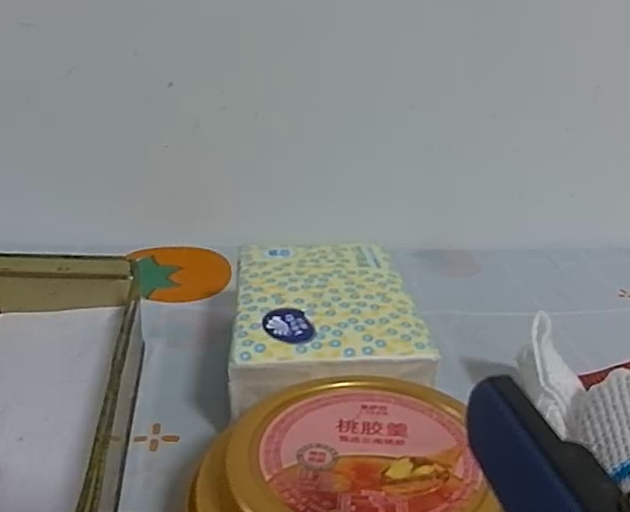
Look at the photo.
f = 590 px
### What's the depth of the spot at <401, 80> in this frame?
44.1 cm.

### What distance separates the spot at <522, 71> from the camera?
44.9 cm.

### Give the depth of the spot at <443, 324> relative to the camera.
38.1 cm.

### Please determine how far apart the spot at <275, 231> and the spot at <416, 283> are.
12.5 cm.

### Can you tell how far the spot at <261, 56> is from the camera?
42.2 cm.

